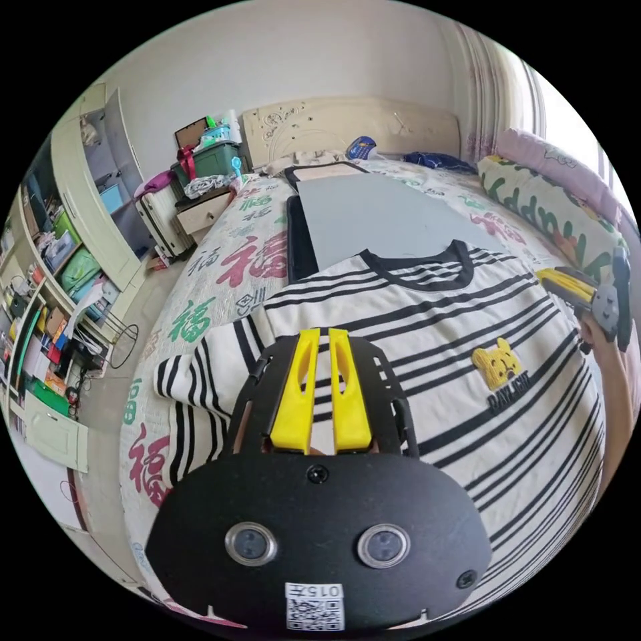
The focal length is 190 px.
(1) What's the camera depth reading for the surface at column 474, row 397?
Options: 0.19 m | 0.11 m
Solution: 0.19 m
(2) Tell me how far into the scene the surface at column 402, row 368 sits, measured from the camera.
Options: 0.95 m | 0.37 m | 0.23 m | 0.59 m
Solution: 0.23 m
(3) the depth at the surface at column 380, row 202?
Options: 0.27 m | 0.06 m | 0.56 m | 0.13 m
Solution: 0.56 m
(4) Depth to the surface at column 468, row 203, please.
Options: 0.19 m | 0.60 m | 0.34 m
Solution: 0.60 m
